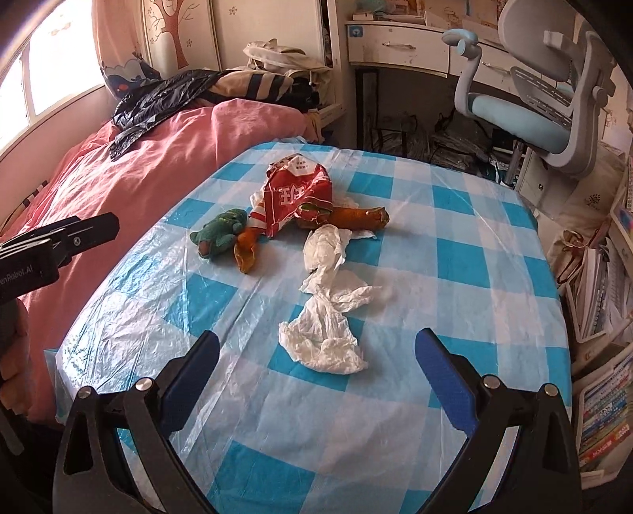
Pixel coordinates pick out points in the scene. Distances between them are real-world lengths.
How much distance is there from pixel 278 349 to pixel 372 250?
124mm

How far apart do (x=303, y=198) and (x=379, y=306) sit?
0.12 meters

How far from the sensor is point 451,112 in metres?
1.02

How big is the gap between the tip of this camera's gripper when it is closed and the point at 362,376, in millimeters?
50

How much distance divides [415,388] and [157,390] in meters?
0.15

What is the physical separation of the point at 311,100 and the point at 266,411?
0.90 meters

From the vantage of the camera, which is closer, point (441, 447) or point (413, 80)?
point (441, 447)

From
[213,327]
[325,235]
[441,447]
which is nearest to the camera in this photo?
[441,447]

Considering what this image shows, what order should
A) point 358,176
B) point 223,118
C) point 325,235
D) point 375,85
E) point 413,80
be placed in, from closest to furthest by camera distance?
1. point 325,235
2. point 358,176
3. point 223,118
4. point 413,80
5. point 375,85

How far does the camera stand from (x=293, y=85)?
0.64 meters

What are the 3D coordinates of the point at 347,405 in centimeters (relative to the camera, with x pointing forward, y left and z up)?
(13.4, -2.0, -8.8)

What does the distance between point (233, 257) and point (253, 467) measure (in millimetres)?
186

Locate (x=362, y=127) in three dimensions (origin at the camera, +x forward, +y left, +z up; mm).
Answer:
(1081, -233, 707)

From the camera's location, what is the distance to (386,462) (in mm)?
105

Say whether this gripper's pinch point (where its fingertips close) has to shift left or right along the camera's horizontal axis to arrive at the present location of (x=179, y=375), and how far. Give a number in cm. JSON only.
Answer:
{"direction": "left", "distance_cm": 5.0}

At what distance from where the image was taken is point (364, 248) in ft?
0.75

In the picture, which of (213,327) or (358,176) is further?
(358,176)

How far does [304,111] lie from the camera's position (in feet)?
2.19

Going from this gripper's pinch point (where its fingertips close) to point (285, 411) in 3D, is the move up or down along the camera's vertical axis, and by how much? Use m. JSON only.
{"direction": "down", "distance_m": 0.055}

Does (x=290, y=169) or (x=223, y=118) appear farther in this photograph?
(x=223, y=118)

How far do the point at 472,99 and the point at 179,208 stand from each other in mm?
714

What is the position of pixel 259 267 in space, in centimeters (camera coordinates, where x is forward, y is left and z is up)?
(22.0, 5.2, -0.1)

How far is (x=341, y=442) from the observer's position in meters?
0.12

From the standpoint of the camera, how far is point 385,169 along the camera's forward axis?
0.33m

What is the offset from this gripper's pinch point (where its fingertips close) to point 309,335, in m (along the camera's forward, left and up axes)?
(0.035, 0.006, -0.012)

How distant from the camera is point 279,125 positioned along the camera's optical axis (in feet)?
1.62

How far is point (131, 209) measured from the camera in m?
0.28
